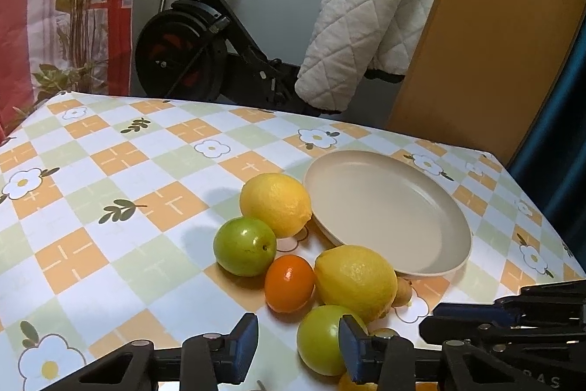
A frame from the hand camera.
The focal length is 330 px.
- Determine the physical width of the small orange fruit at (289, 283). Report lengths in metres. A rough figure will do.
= 0.04
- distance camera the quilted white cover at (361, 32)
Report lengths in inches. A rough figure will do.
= 26
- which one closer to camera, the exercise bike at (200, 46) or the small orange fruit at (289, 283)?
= small orange fruit
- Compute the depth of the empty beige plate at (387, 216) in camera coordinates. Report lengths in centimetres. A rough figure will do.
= 35
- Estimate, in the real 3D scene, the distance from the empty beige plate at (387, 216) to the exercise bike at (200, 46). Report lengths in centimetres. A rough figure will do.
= 104
